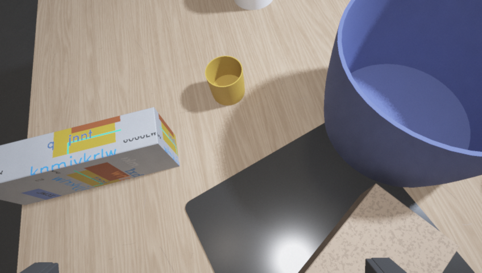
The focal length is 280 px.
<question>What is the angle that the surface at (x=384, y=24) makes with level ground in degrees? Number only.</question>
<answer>85</answer>
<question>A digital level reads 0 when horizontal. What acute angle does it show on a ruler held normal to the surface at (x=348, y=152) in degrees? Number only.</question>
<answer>8</answer>
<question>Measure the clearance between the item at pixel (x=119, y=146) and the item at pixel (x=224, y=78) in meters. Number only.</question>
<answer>0.072</answer>
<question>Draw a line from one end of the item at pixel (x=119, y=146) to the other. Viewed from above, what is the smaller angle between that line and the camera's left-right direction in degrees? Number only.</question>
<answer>13</answer>
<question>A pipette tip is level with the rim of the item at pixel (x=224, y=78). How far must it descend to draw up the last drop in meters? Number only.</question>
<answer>0.039</answer>
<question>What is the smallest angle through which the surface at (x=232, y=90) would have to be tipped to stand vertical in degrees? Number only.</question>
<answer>0</answer>
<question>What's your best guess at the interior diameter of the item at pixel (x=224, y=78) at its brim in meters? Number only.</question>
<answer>0.045</answer>
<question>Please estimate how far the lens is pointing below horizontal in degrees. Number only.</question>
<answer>66</answer>
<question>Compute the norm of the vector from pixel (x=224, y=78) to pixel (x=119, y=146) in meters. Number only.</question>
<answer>0.173</answer>
